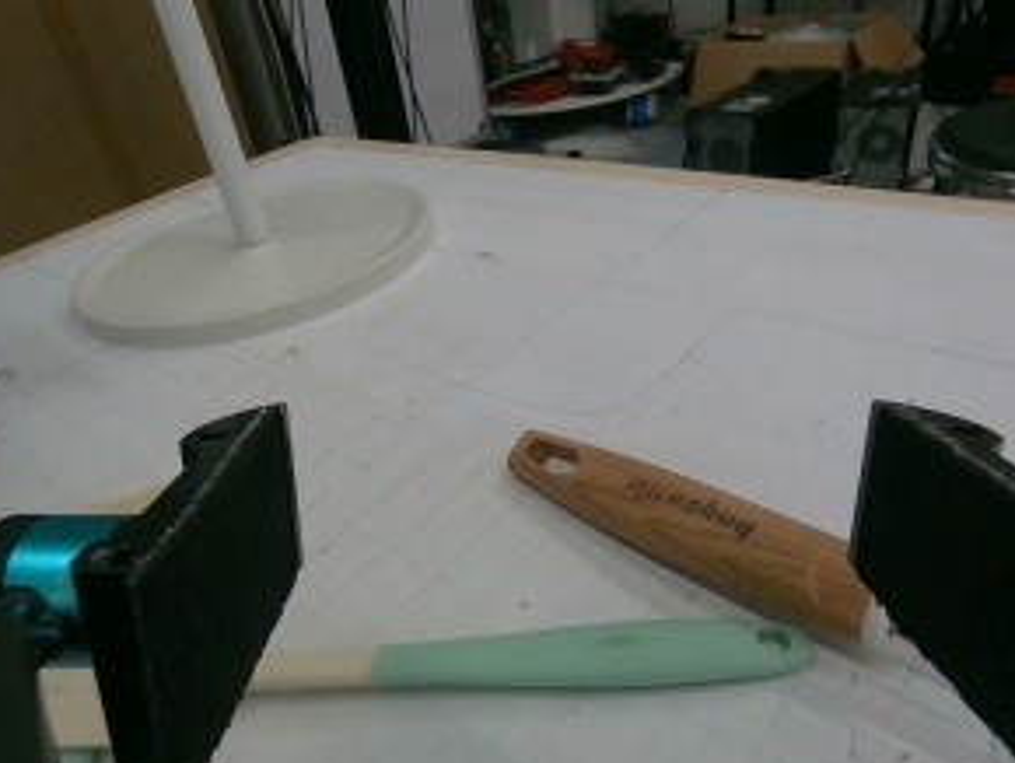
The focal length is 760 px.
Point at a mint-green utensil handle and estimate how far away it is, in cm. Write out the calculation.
Location: (635, 656)
Opposite edges: (371, 672), (808, 643)
Size in pixels = √((808 − 371)² + (672 − 643)²) = 438 px
True size ≈ 10.5 cm
Depth = focal length × true size / size in pixels = 760 × 10.5 / 438 = 18.2 cm
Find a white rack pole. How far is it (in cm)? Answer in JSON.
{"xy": [183, 57], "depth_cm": 38.8}
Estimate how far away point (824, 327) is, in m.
0.297
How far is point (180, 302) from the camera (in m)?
0.391
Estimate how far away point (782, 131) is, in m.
1.606
